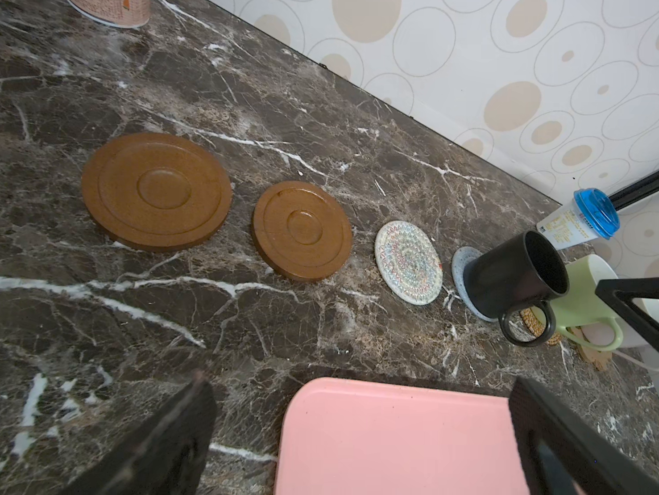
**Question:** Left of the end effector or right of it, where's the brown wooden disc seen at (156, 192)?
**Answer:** left

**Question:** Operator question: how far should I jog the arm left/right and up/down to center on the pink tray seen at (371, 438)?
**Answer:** 0.008 m to the right / 0.186 m down

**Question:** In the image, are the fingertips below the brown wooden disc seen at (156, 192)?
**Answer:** yes

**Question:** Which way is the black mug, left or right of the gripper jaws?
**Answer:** right

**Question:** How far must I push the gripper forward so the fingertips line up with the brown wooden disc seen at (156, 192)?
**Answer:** approx. 0.182 m

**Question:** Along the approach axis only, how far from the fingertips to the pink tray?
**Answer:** approx. 0.095 m

